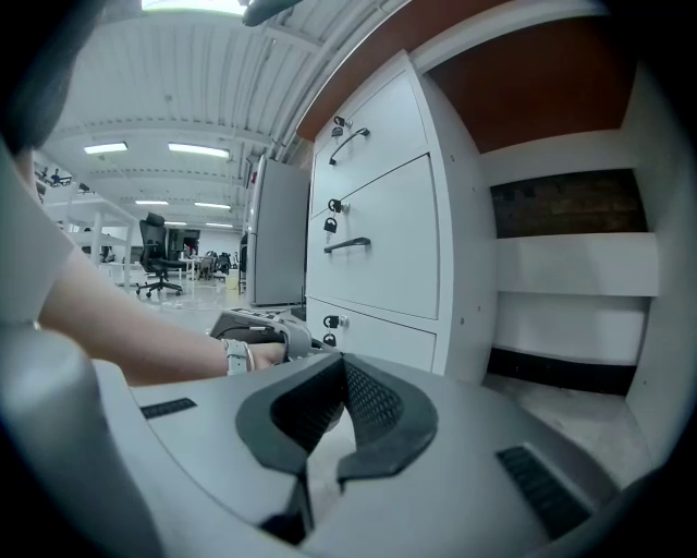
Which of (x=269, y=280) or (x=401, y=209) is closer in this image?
(x=401, y=209)

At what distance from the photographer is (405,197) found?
0.564 ft

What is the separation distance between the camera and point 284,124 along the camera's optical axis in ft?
6.111

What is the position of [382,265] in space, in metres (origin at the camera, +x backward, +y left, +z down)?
(-0.201, -0.048, -0.010)

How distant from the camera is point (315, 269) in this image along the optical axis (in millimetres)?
360

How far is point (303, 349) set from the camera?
162mm

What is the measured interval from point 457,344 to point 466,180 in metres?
0.209

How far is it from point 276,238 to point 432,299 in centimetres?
161.8

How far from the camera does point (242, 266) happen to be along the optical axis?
90.44 inches

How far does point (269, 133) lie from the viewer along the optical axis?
2.367 meters

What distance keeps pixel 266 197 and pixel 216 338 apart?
1.664m

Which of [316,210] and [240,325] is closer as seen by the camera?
[240,325]

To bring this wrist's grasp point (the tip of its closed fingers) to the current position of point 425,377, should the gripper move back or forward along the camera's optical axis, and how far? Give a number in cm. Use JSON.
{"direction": "back", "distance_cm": 3.0}

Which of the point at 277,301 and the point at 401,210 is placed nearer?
the point at 401,210

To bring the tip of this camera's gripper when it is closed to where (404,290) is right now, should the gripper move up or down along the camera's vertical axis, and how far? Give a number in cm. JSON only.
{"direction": "up", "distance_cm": 3.5}

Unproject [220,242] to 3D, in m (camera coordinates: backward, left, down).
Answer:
(-4.010, 3.538, -0.892)

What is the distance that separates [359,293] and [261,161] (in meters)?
1.879

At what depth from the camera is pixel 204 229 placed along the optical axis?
12.168ft

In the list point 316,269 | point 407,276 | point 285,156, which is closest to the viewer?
point 407,276

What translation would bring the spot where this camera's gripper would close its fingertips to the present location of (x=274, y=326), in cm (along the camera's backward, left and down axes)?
(-5.9, 6.8, 0.4)

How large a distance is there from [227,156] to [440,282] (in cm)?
389.5

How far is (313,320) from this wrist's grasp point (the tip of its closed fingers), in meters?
0.274

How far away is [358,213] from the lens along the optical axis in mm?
240

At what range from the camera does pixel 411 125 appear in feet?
0.512

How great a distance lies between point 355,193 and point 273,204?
5.089 feet

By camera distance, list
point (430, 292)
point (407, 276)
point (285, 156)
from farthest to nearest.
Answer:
point (285, 156) → point (407, 276) → point (430, 292)

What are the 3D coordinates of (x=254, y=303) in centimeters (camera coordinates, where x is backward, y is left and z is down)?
(-142.0, 84.7, 28.0)
